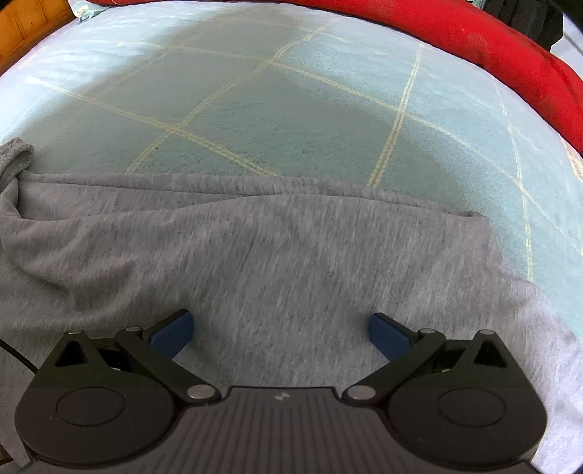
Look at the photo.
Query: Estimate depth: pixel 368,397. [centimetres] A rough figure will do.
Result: 6
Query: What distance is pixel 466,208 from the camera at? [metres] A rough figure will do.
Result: 0.20
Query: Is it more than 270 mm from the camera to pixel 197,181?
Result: No
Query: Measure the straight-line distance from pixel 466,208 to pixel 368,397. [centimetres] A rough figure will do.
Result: 21
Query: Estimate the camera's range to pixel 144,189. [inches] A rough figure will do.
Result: 7
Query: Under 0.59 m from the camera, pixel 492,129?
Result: Yes
